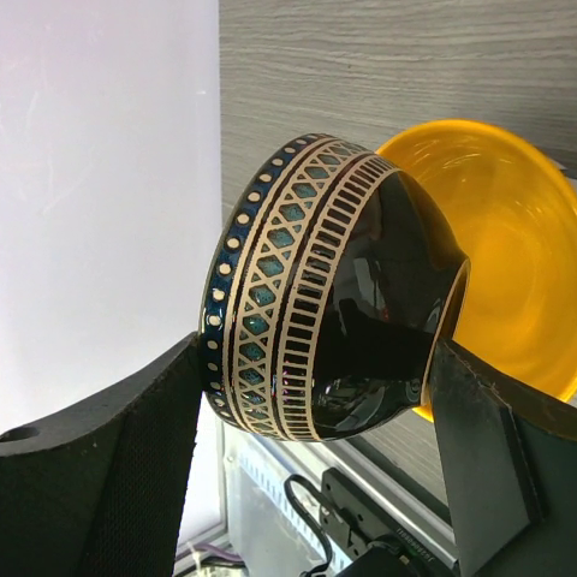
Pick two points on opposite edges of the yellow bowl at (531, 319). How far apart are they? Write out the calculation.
Real span ≈ 10.5 cm
Edge pixels: (459, 119), (571, 395)
Span in pixels = sqrt((571 - 459)^2 + (395 - 119)^2) = 298 px
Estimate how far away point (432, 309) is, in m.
0.134
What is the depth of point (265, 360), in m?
0.124
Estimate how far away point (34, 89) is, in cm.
35.4
